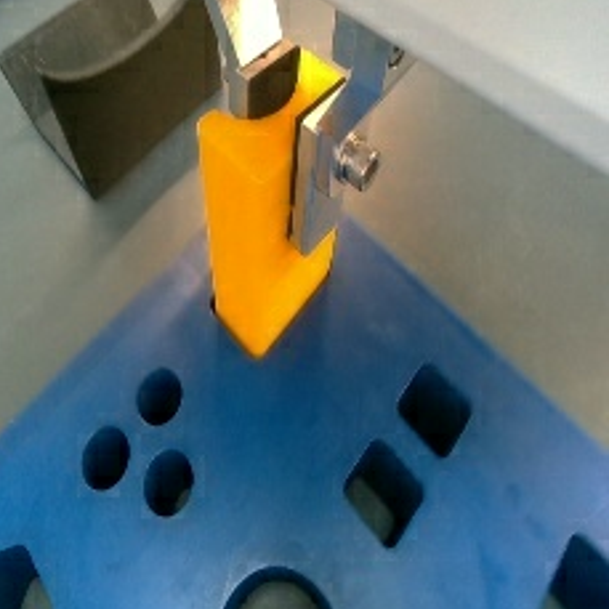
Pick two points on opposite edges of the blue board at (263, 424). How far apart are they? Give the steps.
Actual size ≈ 21.8 cm
Edge pixels: (14, 424), (570, 424)
Size in pixels = 570 - 14 = 556 px
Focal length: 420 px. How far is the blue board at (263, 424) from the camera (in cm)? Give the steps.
Distance from the camera = focal length * actual size / size in pixels = 420 * 21.8 / 556 = 16.5 cm
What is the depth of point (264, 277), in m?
0.148
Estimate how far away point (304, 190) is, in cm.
12.6
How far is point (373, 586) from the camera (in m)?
0.139
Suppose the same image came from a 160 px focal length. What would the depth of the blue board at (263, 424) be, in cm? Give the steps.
Distance from the camera = focal length * actual size / size in pixels = 160 * 21.8 / 556 = 6.3 cm
